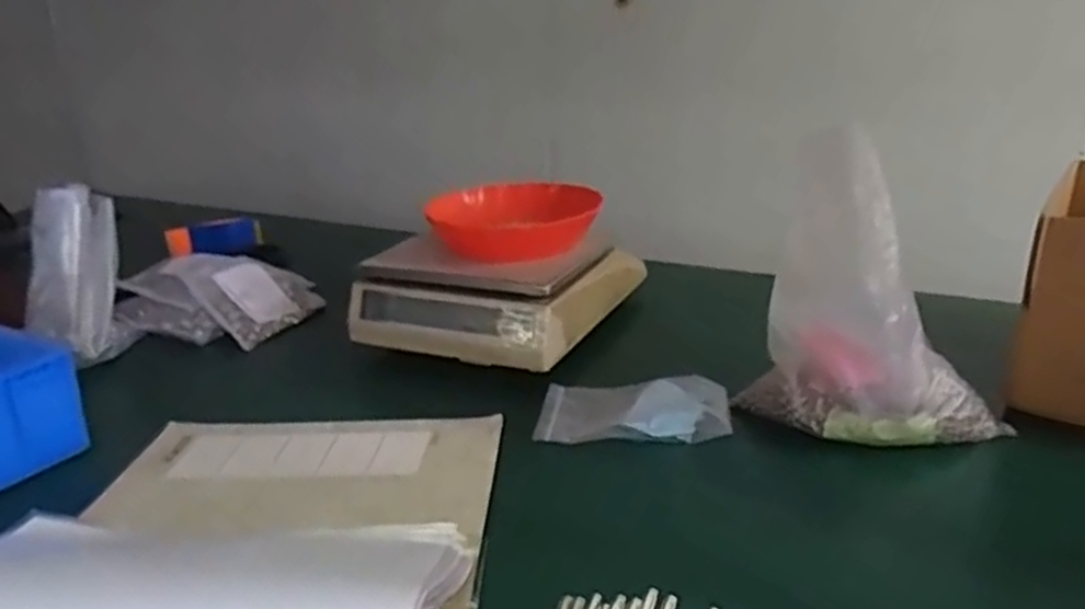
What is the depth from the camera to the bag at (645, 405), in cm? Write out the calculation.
Edge pixels: (541, 409), (729, 409)
Actual size across the line of sight ≈ 18.7 cm
Apparent size = 729 − 541 = 188 px
Focal length ≈ 830 px
Distance = focal length × actual size / apparent size = 830 × 18.7 / 188 = 82.6 cm
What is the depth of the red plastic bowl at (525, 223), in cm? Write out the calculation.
Edge pixels: (423, 215), (598, 215)
Actual size across the line of sight ≈ 22.0 cm
Apparent size = 598 − 423 = 175 px
Distance = focal length × actual size / apparent size = 830 × 22.0 / 175 = 104.3 cm
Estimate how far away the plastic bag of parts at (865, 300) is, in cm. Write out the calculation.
Edge pixels: (863, 131), (865, 445)
Actual size across the line of sight ≈ 27.1 cm
Apparent size = √((865 − 863)² + (445 − 131)²) = 314 px
Distance = focal length × actual size / apparent size = 830 × 27.1 / 314 = 71.6 cm
